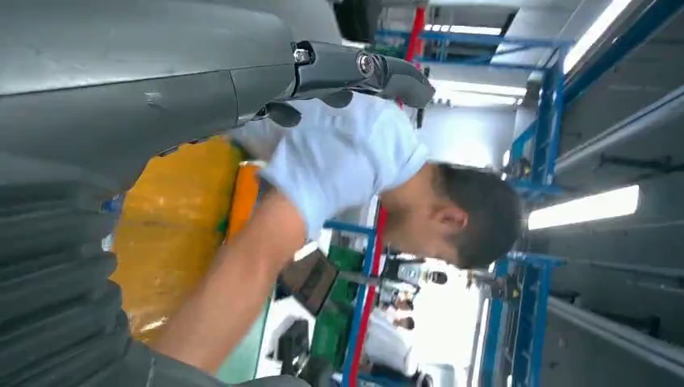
(1) How much is the distance from the point at (303,371) to the point at (306,366), in cm?
Solution: ~1.7 cm
(2) Give me the range from the camera to the point at (303,371). In cm, please.
Solution: ~110.8 cm
(3) So how far away from us is the point at (306,366) in this picture, in cm?
Solution: ~112.1 cm
